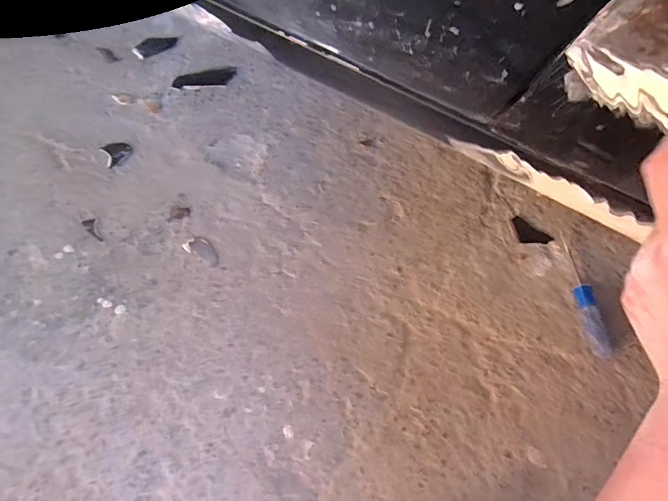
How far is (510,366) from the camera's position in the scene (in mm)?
519

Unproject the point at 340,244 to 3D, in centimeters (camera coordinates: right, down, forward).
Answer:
(1.0, -0.9, 57.8)

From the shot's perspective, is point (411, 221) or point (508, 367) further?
point (411, 221)

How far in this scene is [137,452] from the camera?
1.453 ft

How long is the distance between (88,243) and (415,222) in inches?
19.04

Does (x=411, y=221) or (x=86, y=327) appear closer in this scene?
(x=86, y=327)

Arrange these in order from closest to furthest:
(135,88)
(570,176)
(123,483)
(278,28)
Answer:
(570,176)
(278,28)
(123,483)
(135,88)

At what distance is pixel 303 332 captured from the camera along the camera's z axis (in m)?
0.514

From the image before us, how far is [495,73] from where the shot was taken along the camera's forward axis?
0.810 feet

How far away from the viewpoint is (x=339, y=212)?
0.602 meters

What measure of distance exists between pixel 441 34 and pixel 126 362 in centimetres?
49.8

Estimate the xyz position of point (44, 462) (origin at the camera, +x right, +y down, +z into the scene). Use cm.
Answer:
(-33.0, 24.2, 44.1)

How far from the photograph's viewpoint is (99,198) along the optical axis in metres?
0.590

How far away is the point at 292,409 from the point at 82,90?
2.157ft

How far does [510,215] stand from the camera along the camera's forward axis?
0.614 m

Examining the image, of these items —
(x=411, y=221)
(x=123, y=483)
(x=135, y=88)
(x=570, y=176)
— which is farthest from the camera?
(x=135, y=88)

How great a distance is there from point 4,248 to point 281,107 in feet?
1.544

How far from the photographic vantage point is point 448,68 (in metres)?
0.264

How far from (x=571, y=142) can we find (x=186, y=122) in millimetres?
593

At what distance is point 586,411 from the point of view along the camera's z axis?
1.639ft

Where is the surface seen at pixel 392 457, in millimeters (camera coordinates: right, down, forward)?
(69, 244, 456)

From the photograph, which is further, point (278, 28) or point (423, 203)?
point (423, 203)

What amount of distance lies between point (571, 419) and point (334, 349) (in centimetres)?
31.4
